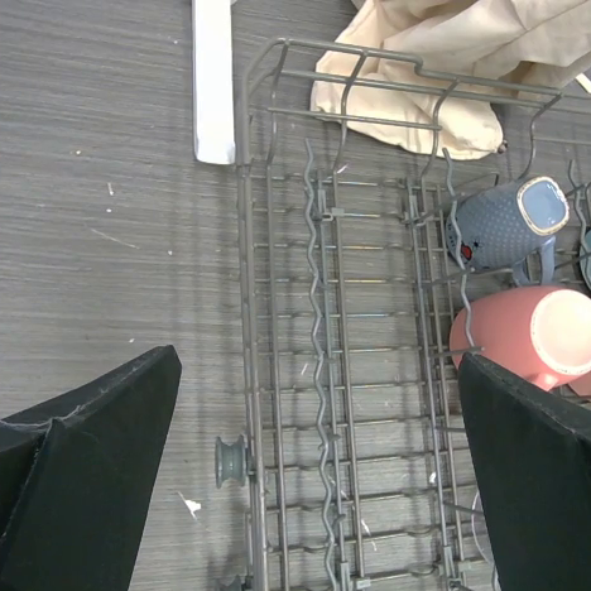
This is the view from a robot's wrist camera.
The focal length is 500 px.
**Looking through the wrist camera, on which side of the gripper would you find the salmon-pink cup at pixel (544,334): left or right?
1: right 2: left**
1

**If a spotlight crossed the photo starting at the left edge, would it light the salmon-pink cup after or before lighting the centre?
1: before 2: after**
2

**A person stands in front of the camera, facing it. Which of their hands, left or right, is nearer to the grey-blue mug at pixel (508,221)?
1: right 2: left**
2

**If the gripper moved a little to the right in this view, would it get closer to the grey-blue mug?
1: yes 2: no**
1

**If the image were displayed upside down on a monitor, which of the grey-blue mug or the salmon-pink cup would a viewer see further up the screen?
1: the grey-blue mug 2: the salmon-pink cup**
2

